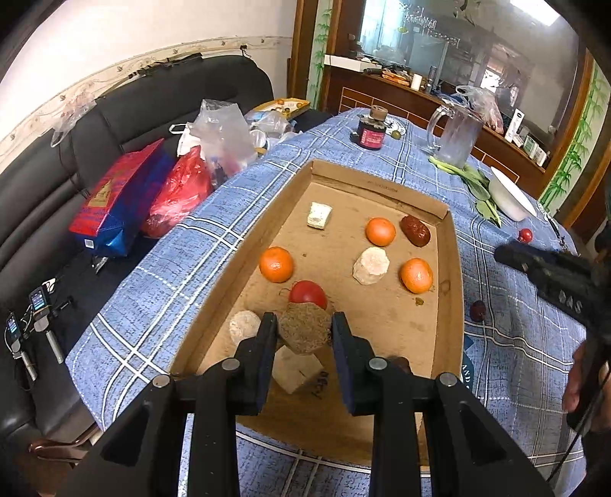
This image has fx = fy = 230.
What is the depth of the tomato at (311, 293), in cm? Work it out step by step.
Physical size ≈ 2.9 cm
Edges: (291, 289), (326, 296)
Apparent size = √((326 - 291)² + (296 - 289)²) = 36 px
Distance = focal length × physical size / apparent size = 230 × 2.9 / 36 = 18.5 cm
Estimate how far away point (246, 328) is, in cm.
15.7
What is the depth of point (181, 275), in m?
0.20
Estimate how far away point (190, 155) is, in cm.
57.8
